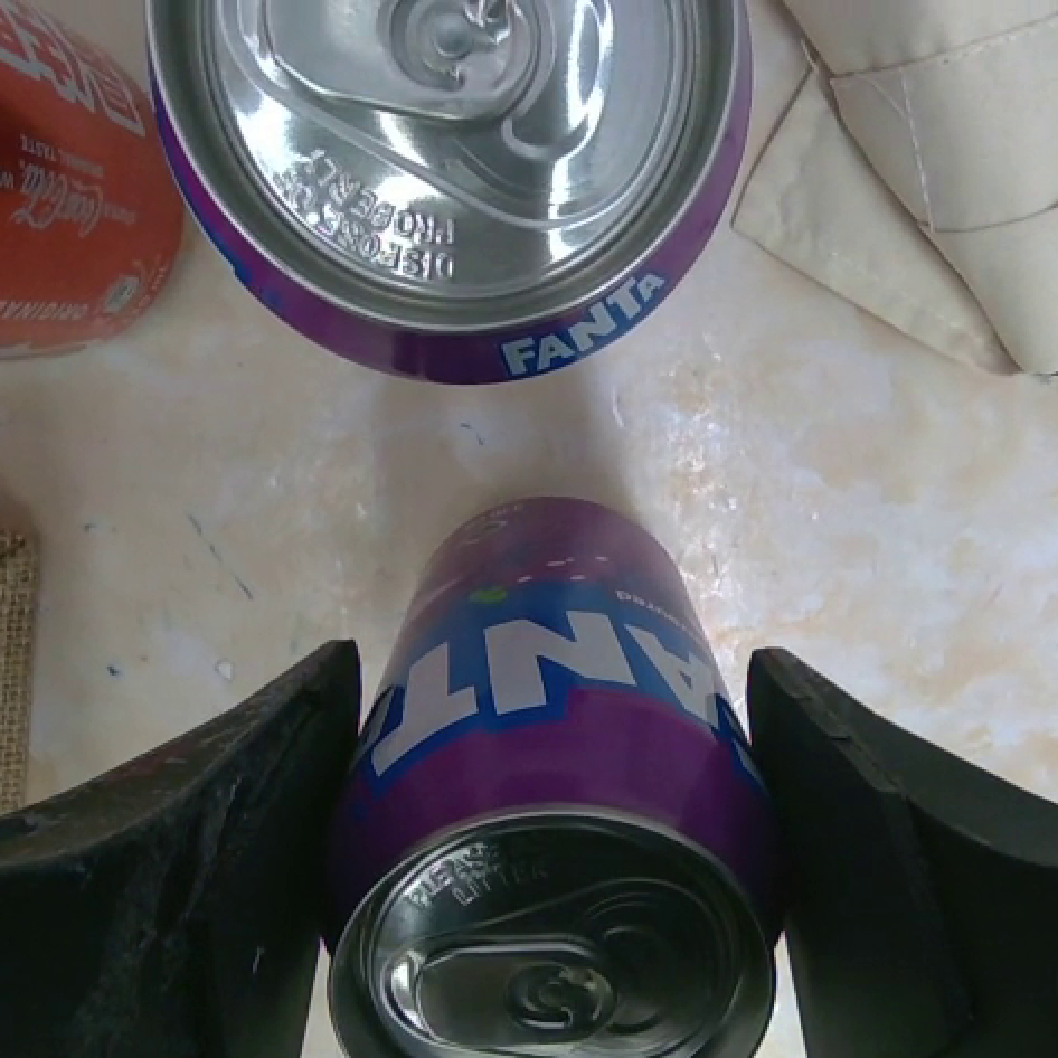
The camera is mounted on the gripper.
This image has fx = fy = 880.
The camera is 20.4 centimeters above the tabletop.
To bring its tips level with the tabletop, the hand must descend 6.5 centimeters.
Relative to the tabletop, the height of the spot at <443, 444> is 0.0 centimeters.
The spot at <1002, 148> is 3.2 centimeters above the tabletop.
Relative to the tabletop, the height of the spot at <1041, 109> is 3.5 centimeters.
